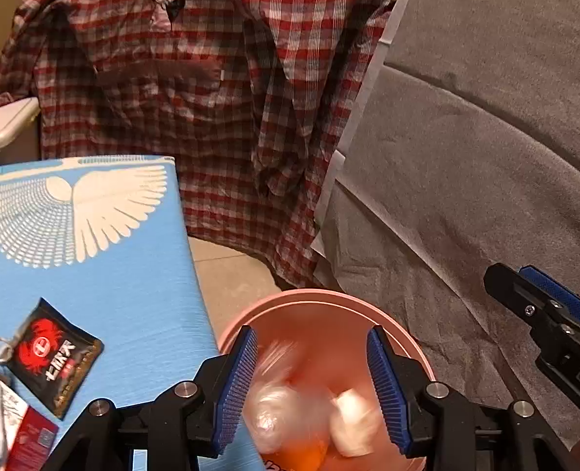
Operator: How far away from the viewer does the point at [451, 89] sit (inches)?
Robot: Around 10.6 inches.
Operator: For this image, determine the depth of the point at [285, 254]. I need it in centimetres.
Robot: Around 63.4 centimetres.
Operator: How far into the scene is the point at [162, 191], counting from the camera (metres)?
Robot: Around 0.342 metres.
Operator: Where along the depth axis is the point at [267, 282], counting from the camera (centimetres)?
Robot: Around 70.6 centimetres.
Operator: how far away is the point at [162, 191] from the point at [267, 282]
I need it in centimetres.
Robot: Around 41.2 centimetres.
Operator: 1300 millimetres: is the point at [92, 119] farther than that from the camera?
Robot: No.
